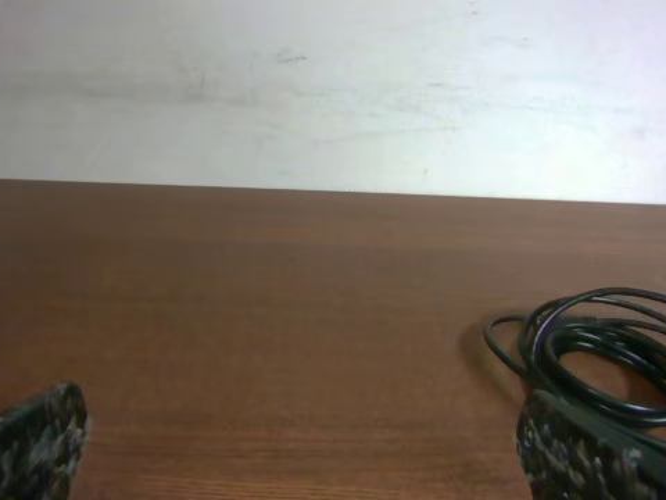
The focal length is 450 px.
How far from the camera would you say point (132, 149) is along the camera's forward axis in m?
0.599

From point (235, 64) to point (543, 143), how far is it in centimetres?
40.9

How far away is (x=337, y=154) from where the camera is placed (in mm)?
607

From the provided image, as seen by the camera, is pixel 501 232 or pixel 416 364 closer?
pixel 416 364

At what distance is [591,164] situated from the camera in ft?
2.023

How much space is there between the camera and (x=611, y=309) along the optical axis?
0.422m

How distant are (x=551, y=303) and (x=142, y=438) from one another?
1.143 ft

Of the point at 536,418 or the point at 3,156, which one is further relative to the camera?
the point at 3,156

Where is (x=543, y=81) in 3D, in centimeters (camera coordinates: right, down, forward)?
(25.8, -20.7, 56.3)

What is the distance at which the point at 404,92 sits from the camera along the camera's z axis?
0.568 meters

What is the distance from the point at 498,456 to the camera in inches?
11.12

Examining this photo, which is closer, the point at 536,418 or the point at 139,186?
the point at 536,418

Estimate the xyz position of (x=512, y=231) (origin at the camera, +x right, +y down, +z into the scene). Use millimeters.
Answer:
(215, -22, 550)

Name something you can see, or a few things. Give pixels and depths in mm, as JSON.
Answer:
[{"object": "white wall", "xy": [325, 84], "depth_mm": 562}]

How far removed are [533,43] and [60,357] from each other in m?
0.590

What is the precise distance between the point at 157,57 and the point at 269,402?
1.471ft

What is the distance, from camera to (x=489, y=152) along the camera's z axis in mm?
607

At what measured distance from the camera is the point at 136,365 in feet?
1.084
